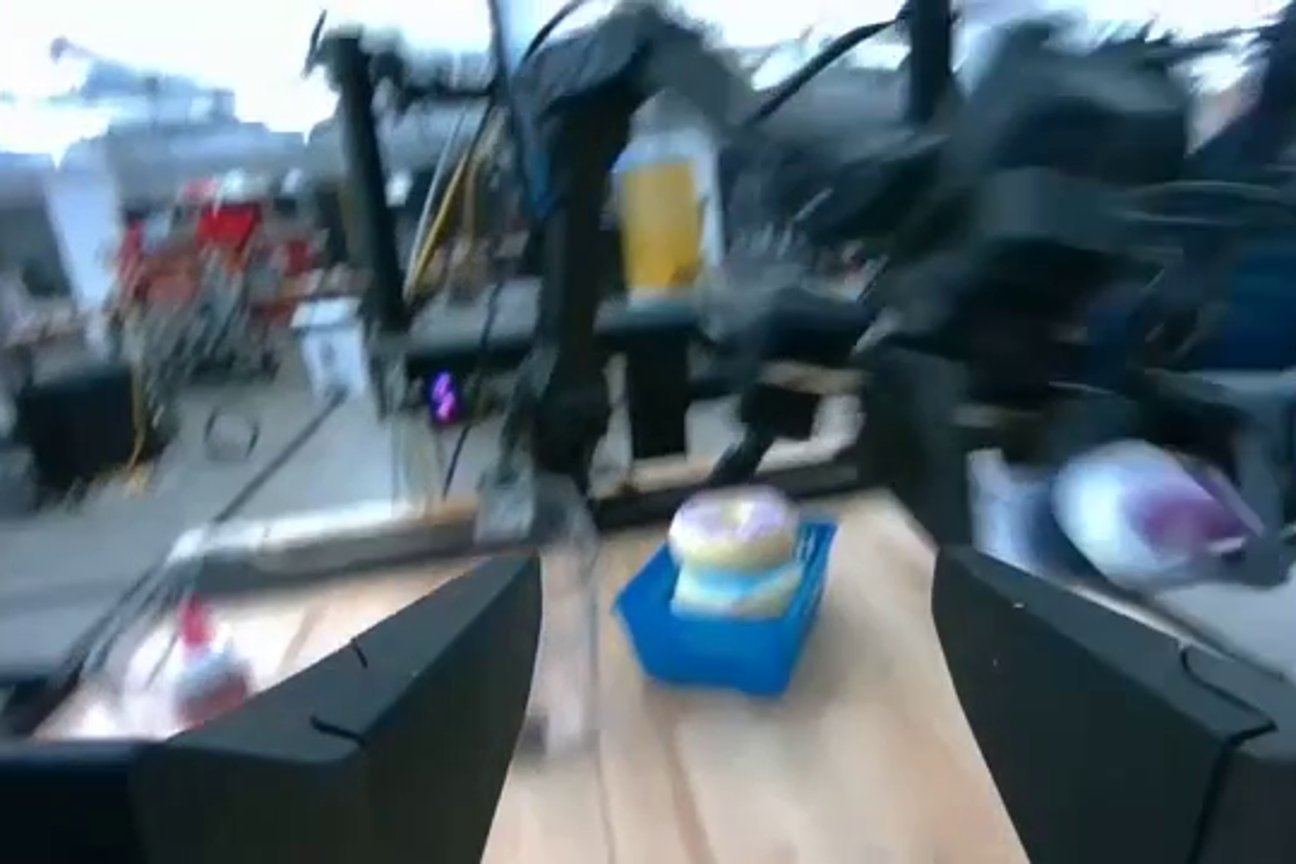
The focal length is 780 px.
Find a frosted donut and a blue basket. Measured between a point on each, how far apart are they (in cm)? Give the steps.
Frosted donut: pixel (738, 524), depth ≈ 48.9 cm
Blue basket: pixel (699, 651), depth ≈ 46.6 cm
Offset across the image ≈ 7.8 cm
Depth offset = 48.9 - 46.6 = 2.3 cm
Straight-line distance = √(offset across the image² + depth offset²) = √(7.8² + 2.3²) = 8.1 cm
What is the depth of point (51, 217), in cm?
401.3
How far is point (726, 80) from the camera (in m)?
0.431
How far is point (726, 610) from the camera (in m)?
0.466
